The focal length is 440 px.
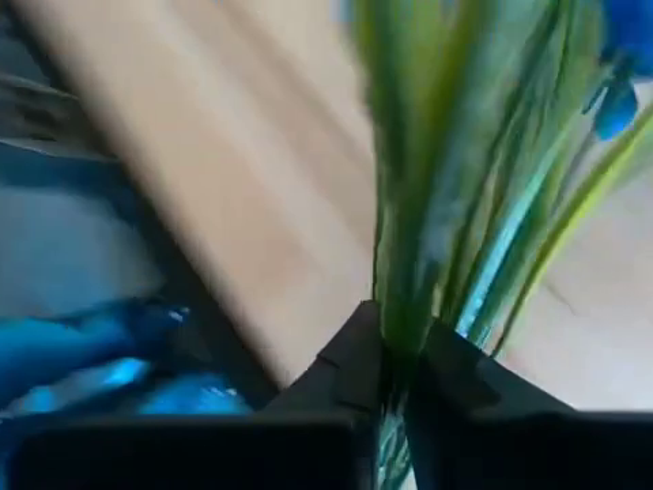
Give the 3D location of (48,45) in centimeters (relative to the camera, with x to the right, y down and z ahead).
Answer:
(-14.9, -10.7, 24.3)

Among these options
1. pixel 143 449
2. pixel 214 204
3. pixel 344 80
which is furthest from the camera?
pixel 214 204

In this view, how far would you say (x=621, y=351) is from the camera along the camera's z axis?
0.516 ft

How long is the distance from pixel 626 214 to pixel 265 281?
0.15 meters

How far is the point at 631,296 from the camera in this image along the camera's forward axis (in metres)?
0.15

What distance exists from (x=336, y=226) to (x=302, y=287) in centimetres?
3.3

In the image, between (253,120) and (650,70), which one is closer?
(650,70)

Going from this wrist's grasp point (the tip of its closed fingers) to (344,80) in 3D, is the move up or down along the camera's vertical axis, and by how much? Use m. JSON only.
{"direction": "up", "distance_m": 0.087}

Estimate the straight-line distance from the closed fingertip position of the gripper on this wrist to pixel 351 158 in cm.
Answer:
9.7

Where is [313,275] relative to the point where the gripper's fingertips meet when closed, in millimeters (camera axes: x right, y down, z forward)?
(-22, -4, 92)

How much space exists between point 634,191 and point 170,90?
0.20 meters

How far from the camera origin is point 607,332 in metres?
0.16

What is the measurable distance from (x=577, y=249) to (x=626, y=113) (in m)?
0.05

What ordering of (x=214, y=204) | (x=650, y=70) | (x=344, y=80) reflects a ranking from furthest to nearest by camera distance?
(x=214, y=204), (x=344, y=80), (x=650, y=70)

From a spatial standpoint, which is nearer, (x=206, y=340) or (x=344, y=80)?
(x=344, y=80)

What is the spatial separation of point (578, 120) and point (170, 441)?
0.552ft

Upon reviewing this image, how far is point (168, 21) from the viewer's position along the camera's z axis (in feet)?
0.70

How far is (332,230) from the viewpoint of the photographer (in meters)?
0.20

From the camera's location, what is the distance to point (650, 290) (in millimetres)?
152

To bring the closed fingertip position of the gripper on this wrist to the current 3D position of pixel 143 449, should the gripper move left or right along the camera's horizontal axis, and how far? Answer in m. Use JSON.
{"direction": "left", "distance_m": 0.031}

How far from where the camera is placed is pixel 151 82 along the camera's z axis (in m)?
0.22

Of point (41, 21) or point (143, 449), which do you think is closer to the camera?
point (143, 449)

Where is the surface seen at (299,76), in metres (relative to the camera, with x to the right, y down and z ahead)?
(-0.011, -0.073, 0.192)

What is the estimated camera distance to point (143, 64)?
22.1cm

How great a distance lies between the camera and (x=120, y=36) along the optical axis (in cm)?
22.4

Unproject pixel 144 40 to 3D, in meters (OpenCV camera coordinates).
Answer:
(-0.089, -0.100, 0.219)

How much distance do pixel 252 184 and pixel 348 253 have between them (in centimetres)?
5.6
